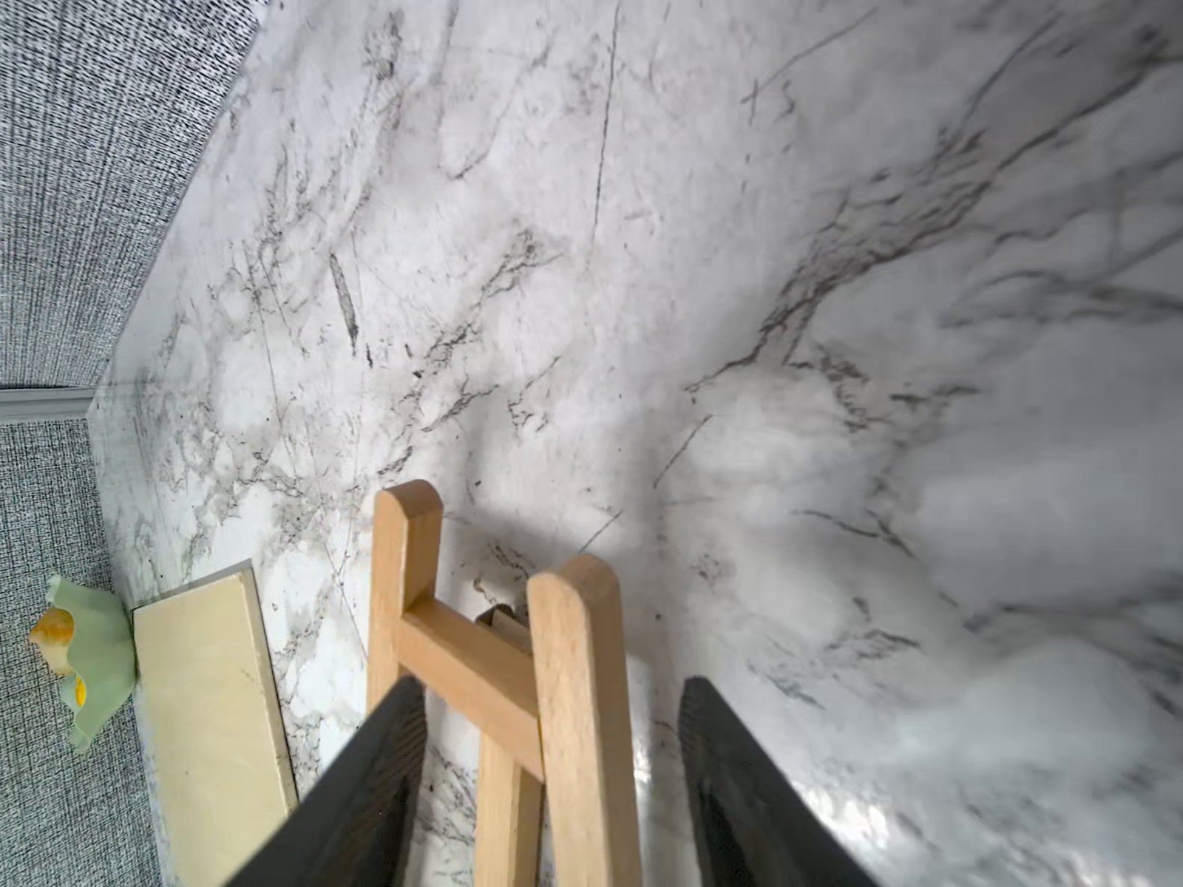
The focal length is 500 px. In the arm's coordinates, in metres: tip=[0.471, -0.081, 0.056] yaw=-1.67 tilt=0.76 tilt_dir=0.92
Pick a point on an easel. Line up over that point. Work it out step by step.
Easel: pixel (539, 691)
Going straight down, the gripper lands at: (601, 678)
Gap right in the image ≈ -0.017 m
Gap up in the image ≈ -0.009 m
Image right, in the arm's axes = (cos(yaw), sin(yaw)) = (cos(-1.67), sin(-1.67)) = (-0.099, -0.995)
Image up, in the arm's axes = (-sin(yaw), cos(yaw)) = (0.995, -0.099)
Move = gap right × image right + gap up × image up = -0.017 × (-0.099, -0.995) + (-0.009) × (0.995, -0.099) = (-0.007, 0.018) m
Target = tip + move = (0.471, -0.081) + (-0.007, 0.018) = (0.464, -0.063) m
Distance to move = √((-0.007)² + 0.018²) = 0.019 m
Already lined up (within 0.02 m)? 0.019 < 0.02, so yes
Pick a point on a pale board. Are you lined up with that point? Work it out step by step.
Pale board: pixel (204, 660)
Going straight down, the gripper lands at: (601, 678)
Gap right in the image ≈ -0.413 m
Gap up in the image ≈ -0.155 m, after correcting for the viewing angle (in raw pixels, the point is above the landing spot)
Image right, in the arm's axes = (cos(yaw), sin(yaw)) = (cos(-1.67), sin(-1.67)) = (-0.099, -0.995)
Image up, in the arm's axes = (-sin(yaw), cos(yaw)) = (0.995, -0.099)
Move = gap right × image right + gap up × image up = -0.413 × (-0.099, -0.995) + (-0.155) × (0.995, -0.099) = (-0.113, 0.426) m
Target = tip + move = (0.471, -0.081) + (-0.113, 0.426) = (0.358, 0.345) m
Distance to move = √((-0.113)² + 0.426²) = 0.441 m
Lined up (within 0.02 m)? 0.441 ≥ 0.02, so no
